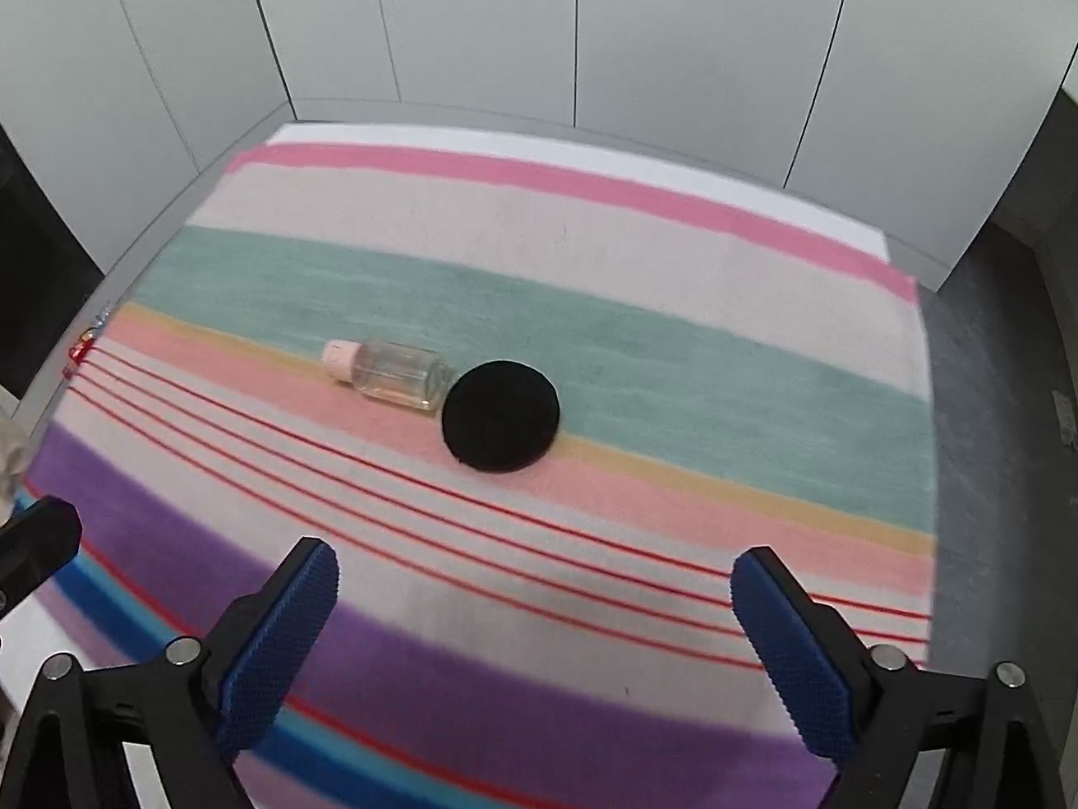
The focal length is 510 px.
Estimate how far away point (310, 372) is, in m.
0.26
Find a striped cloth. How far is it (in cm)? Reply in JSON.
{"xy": [534, 737], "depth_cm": 17.3}
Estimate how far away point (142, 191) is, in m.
0.90
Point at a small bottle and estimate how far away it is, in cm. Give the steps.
Pixel: (415, 378)
Opposite edges: (379, 399), (393, 344)
Size in pixels = √((393 - 379)² + (399 - 344)²) = 57 px
Actual size ≈ 2.8 cm
Distance = focal length · actual size / size in pixels = 510 · 2.8 / 57 = 25.1 cm
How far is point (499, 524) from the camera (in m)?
0.22
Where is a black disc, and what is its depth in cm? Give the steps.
Pixel: (502, 411)
Opposite edges: (447, 394), (552, 439)
Size in pixels = √((552 - 447)² + (439 - 394)²) = 114 px
Actual size ≈ 5.5 cm
Distance = focal length · actual size / size in pixels = 510 · 5.5 / 114 = 24.6 cm
